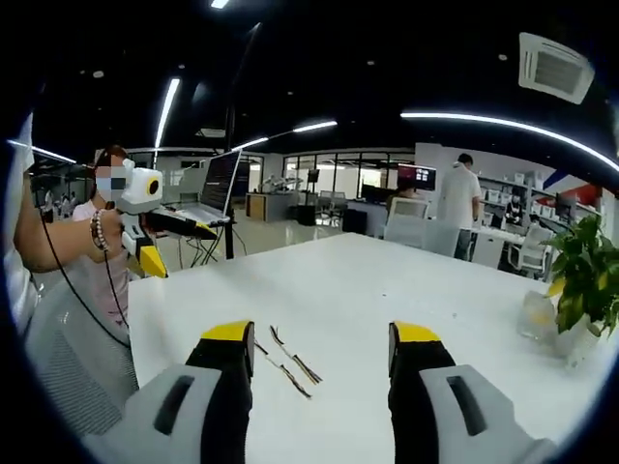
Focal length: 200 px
Q: Between pixel (184, 304) and pixel (313, 242), which is at greater depth?
A: Pixel (313, 242)
Q: How far is pixel (330, 135) from where the picture was taken? In centimetres, please.
A: Roughly 523.4 cm
Q: Report the depth value at pixel (369, 340). In centimetres, please.
A: Roughly 34.7 cm
Q: Relative to pixel (365, 401), how far back does pixel (164, 293) sit? In centimetres, please.
A: Roughly 20.2 cm
